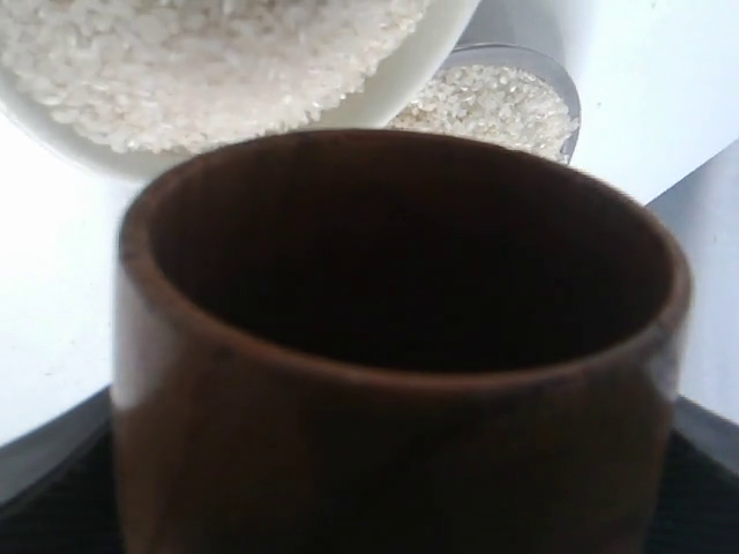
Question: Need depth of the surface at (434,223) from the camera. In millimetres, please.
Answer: approx. 112 millimetres

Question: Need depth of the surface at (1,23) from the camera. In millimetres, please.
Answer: approx. 108 millimetres

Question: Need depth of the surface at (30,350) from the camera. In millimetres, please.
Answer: approx. 270 millimetres

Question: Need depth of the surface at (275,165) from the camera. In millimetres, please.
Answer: approx. 100 millimetres

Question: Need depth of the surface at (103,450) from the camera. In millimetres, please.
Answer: approx. 78 millimetres

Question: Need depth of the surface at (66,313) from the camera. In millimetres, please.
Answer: approx. 262 millimetres

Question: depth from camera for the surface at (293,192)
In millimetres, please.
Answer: approx. 104 millimetres

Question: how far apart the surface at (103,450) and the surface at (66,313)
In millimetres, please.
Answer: approx. 211 millimetres

